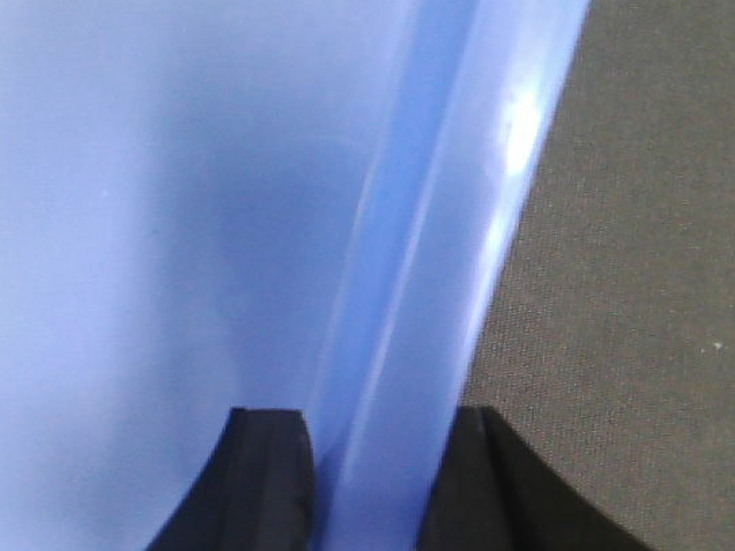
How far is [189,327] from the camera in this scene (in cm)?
15.0

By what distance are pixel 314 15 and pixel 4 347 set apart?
0.098 meters

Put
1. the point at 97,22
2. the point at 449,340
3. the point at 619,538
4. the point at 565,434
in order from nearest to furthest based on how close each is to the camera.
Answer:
the point at 619,538
the point at 449,340
the point at 97,22
the point at 565,434

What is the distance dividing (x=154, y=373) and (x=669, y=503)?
25.6cm

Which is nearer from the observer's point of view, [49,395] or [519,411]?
[49,395]

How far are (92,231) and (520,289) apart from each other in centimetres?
24.1

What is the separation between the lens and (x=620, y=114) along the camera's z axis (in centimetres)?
32.7

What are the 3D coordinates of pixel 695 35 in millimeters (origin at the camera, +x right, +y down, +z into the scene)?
(159, -117, 328)

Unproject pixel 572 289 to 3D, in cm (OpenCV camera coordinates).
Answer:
(10.4, 0.7, 34.1)

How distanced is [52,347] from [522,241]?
239mm

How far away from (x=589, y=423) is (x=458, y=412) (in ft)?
0.712

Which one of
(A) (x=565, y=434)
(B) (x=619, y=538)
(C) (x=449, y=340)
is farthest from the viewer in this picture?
(A) (x=565, y=434)

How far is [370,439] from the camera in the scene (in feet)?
0.312

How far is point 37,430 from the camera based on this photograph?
0.149m

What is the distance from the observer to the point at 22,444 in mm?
149

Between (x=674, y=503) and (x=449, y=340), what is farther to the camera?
(x=674, y=503)

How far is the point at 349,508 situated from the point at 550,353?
0.228 m

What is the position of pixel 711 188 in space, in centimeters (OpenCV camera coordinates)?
(16.6, -4.2, 32.8)

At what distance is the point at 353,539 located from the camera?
0.099m

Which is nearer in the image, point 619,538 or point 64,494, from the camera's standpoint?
point 619,538

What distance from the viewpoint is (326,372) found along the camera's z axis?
0.148 m

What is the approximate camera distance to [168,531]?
0.078 meters

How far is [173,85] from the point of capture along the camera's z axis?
5.62 inches
